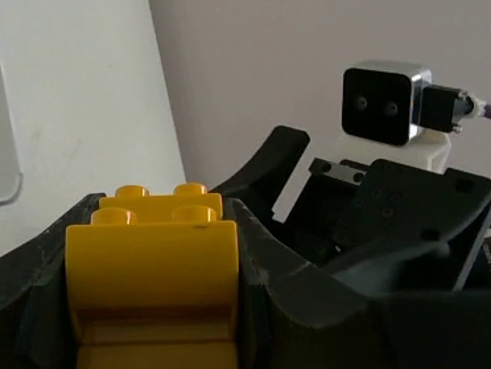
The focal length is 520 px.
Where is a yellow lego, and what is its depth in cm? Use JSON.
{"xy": [152, 269], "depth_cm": 9.4}
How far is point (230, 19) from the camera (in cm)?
74.0
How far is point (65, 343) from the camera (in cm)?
9.9
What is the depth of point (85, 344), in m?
0.097
